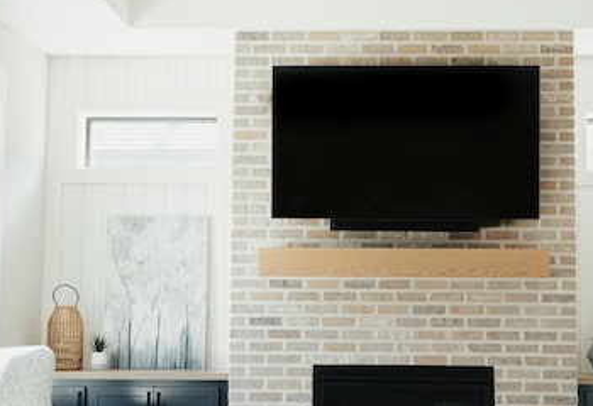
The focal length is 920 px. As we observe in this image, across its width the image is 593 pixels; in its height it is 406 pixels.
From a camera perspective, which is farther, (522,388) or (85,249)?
(85,249)

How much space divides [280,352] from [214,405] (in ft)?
1.52

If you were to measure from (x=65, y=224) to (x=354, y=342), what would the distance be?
77.0 inches

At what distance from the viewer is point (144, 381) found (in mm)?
5006

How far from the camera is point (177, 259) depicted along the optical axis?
5521mm

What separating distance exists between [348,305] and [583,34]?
1955 millimetres

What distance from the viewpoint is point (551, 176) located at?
485 centimetres

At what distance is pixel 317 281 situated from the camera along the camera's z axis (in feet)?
16.2

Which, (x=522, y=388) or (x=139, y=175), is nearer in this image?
(x=522, y=388)

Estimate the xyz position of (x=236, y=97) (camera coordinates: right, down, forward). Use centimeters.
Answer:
(-32, -57, 509)

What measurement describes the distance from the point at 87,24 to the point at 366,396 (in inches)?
97.8

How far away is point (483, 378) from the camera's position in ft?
15.6

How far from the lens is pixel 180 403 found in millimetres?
5005

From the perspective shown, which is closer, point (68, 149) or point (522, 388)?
point (522, 388)

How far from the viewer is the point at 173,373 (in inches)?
202

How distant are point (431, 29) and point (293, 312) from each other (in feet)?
5.55

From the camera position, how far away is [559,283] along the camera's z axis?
188 inches

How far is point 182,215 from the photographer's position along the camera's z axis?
18.3 feet

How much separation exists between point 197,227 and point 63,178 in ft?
2.81

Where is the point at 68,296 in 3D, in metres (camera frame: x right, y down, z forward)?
(-1.34, 0.56, 5.60)

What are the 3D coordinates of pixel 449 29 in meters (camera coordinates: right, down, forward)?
(0.83, -0.94, 4.97)
